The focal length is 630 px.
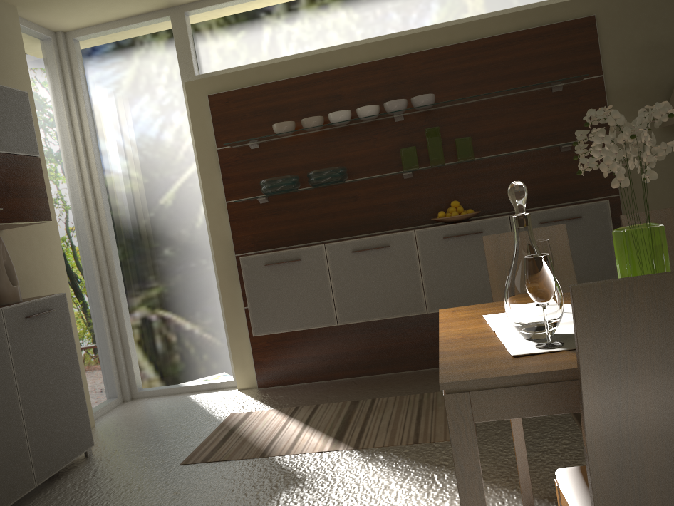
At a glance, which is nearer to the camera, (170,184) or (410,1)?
(410,1)

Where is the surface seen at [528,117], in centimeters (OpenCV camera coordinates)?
(132, -93, 436)

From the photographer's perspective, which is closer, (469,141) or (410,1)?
(469,141)

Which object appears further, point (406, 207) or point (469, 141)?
point (406, 207)

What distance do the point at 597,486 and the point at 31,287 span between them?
3770mm

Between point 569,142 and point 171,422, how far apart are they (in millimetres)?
3235

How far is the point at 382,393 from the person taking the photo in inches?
165

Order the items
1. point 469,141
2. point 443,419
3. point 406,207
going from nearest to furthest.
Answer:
1. point 443,419
2. point 469,141
3. point 406,207

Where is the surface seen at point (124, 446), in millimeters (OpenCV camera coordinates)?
(-1335, 1215, 3947)

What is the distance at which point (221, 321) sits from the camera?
5006 millimetres

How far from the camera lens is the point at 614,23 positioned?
4.27 meters

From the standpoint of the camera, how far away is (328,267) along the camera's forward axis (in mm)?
4338

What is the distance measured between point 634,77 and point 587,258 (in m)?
1.30

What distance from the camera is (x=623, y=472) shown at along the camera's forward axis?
1.22 metres

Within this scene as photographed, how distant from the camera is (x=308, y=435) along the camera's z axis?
3597 mm

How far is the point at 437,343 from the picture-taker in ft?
15.1

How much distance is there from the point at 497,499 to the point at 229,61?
3666 millimetres

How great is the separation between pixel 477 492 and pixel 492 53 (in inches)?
140

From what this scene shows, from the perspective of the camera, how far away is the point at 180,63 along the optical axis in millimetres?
4867

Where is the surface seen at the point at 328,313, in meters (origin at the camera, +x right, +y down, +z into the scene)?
(-0.06, 0.42, 4.35)

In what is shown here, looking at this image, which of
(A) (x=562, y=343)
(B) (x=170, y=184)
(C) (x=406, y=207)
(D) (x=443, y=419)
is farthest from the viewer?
(B) (x=170, y=184)

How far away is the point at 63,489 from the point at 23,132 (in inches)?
79.9

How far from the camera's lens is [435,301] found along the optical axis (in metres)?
4.23
